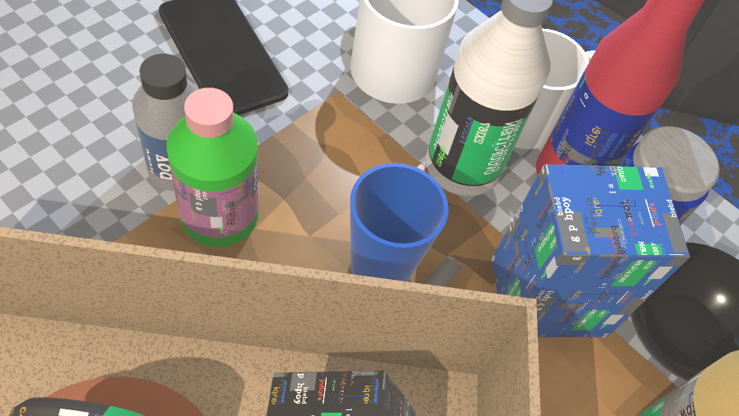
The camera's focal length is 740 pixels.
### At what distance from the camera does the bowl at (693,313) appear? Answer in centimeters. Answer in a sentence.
The bowl at (693,313) is at a depth of 56.9 cm.

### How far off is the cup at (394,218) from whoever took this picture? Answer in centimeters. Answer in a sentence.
The z-distance from the camera to the cup at (394,218) is 54.3 cm.

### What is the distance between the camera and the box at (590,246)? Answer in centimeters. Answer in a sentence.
The box at (590,246) appears at a camera distance of 43.9 cm.

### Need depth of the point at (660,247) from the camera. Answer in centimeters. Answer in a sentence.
In this image, the depth of the point at (660,247) is roughly 44.5 cm.

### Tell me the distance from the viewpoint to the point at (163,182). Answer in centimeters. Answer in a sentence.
The camera sees the point at (163,182) at a depth of 56.8 cm.

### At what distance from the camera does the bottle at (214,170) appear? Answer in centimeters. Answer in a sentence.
From the lens, the bottle at (214,170) is about 47.6 cm away.

